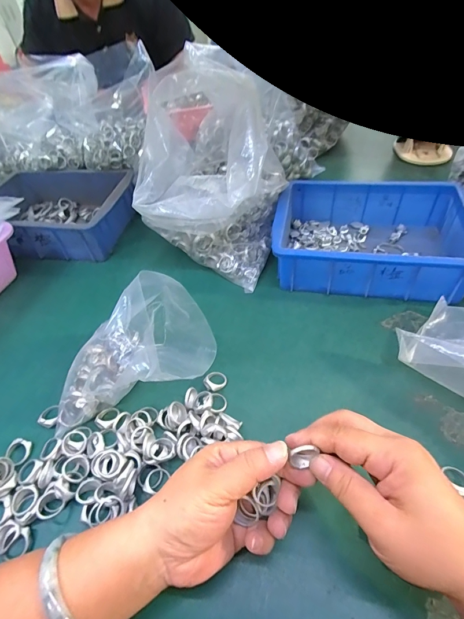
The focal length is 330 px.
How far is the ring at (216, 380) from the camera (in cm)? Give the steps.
Edges: (203, 382), (227, 382)
True size ≈ 2.6 cm
Size in the image = 227 - 203 = 24 px
Depth = focal length * true size / size in the image = 330 * 2.6 / 24 = 35.8 cm
